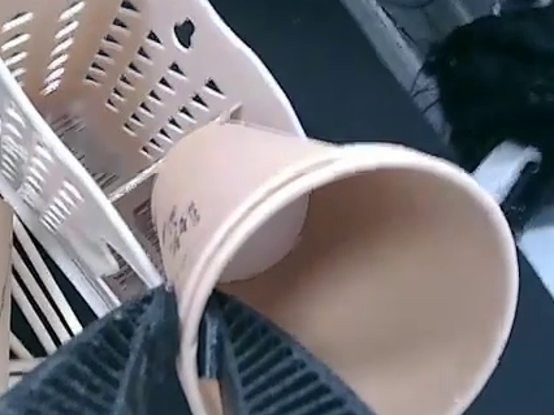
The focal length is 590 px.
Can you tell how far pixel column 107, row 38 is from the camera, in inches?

10.4 inches

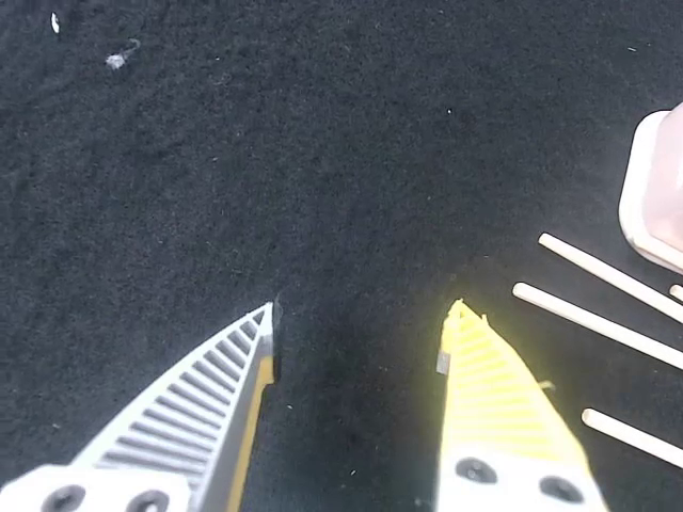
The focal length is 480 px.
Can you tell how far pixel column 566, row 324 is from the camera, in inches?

7.2 inches

